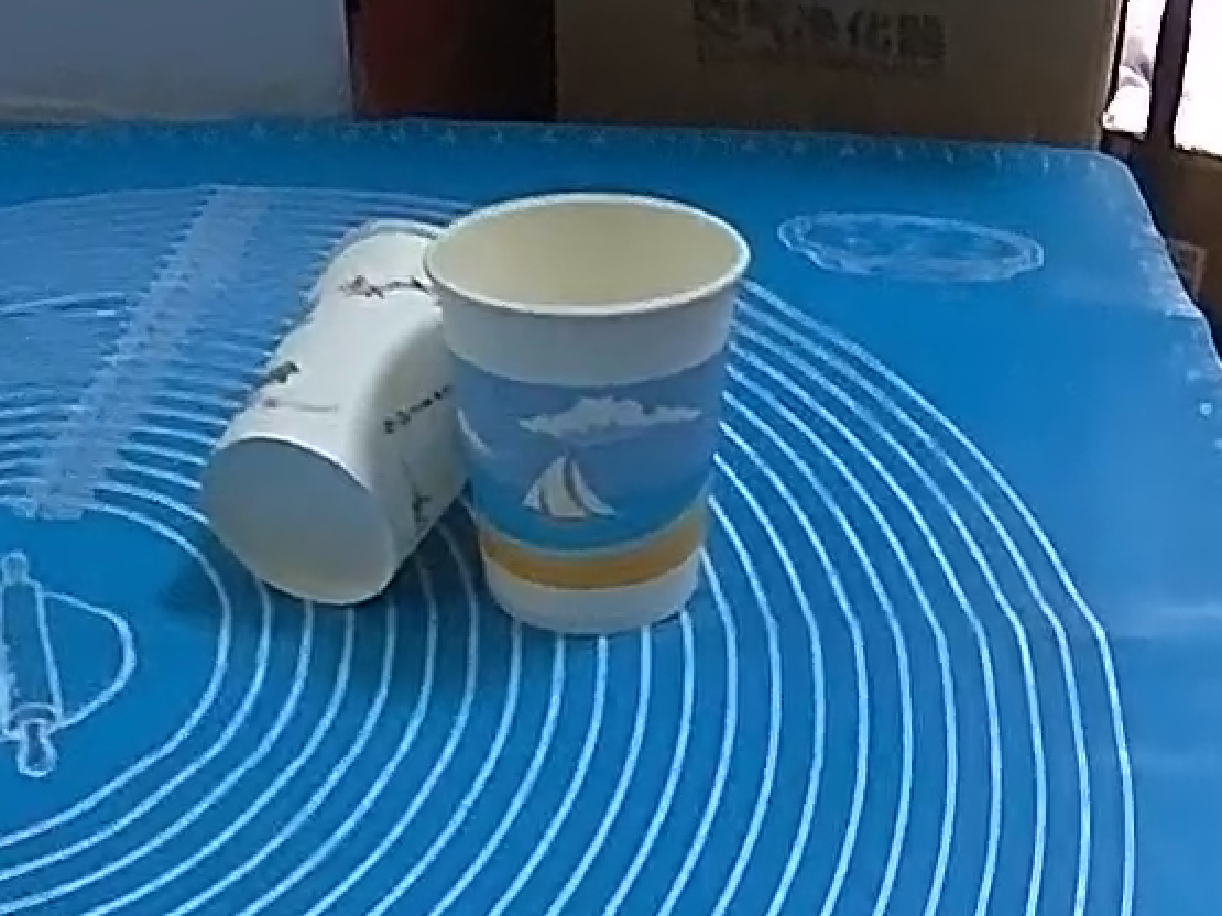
Does nudging the upright blue sailboat paper cup at column 591, row 443 toward the right edge of the picture mean closing in on the white paper cup at column 337, row 454 sideways?
Answer:
No.
For a viewer looking at a mirror reflection of this photo, which item sits on the left-hand side, the upright blue sailboat paper cup at column 591, row 443 or the white paper cup at column 337, row 454?
Answer:
The upright blue sailboat paper cup.
